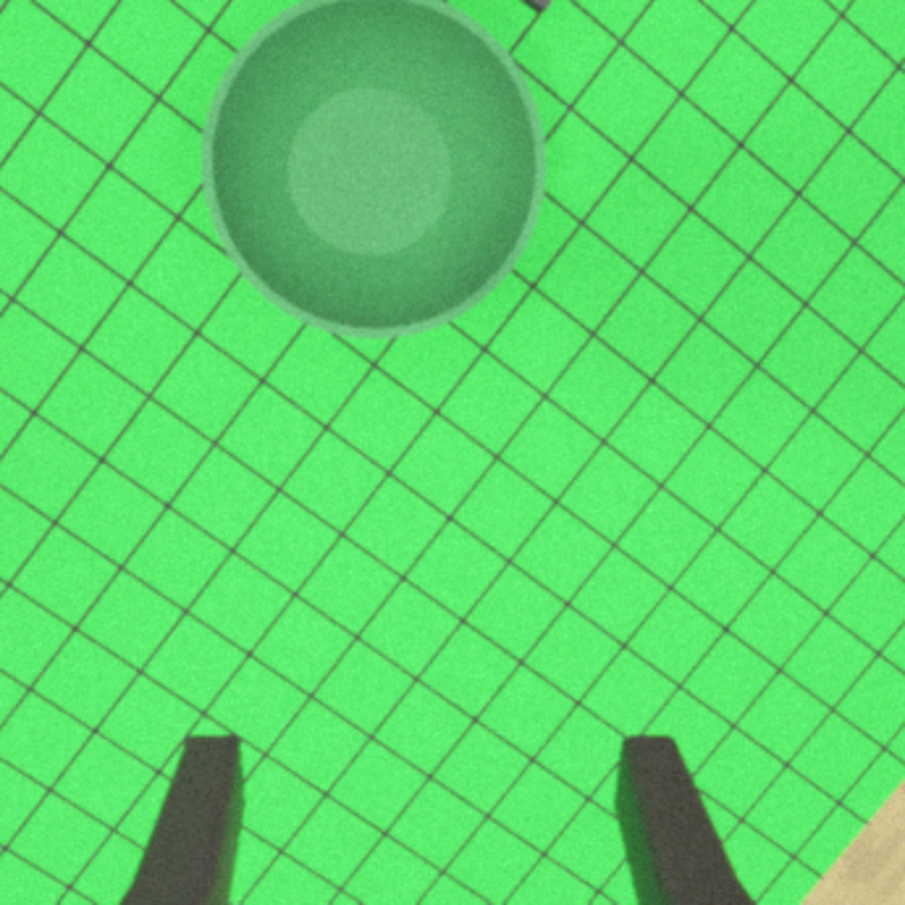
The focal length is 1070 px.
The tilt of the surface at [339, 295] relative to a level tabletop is 57 degrees.
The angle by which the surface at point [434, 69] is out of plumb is 39 degrees.
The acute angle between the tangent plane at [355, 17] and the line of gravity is 22 degrees.
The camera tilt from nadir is 14 degrees.
